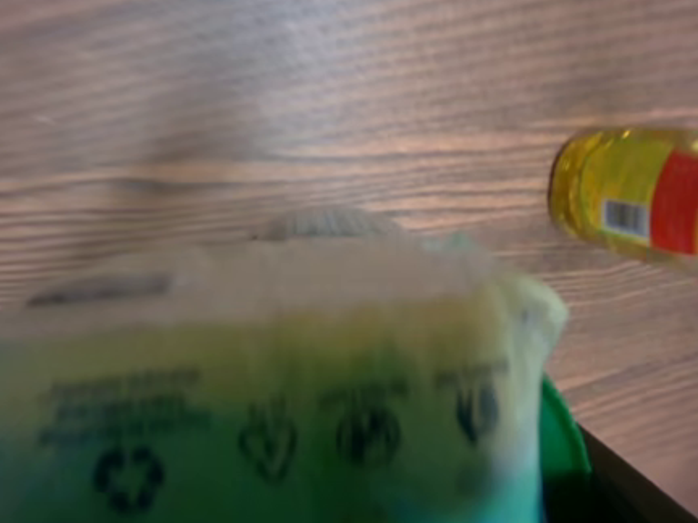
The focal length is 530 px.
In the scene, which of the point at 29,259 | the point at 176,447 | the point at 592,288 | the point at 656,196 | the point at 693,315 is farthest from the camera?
the point at 693,315

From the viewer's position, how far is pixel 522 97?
28.9 centimetres

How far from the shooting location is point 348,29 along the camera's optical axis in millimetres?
262

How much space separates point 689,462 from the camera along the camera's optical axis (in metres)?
0.382

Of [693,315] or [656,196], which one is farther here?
[693,315]

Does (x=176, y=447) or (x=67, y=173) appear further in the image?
(x=67, y=173)

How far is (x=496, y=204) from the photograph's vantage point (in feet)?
0.987

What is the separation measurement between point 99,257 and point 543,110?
0.250 m

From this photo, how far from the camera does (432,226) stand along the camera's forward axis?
0.295m

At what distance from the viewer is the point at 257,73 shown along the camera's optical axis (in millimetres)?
258

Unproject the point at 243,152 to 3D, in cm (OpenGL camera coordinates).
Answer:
(-5.3, 5.5, -26.4)

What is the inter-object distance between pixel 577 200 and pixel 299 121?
153 millimetres

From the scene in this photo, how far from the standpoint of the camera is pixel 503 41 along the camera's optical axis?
280 millimetres

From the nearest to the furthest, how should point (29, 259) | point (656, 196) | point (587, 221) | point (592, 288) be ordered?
point (656, 196), point (29, 259), point (587, 221), point (592, 288)

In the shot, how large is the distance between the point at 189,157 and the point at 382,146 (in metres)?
0.099

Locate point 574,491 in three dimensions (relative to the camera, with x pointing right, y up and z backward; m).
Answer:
(0.029, -0.030, -0.068)

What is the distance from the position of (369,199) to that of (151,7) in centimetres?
14.0

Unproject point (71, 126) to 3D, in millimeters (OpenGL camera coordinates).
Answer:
(-131, 64, -245)

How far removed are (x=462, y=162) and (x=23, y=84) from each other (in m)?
0.220

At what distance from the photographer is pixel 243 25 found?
251mm

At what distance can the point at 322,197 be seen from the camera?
0.914 ft

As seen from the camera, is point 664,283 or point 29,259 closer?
point 29,259

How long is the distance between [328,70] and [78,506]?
0.248 metres
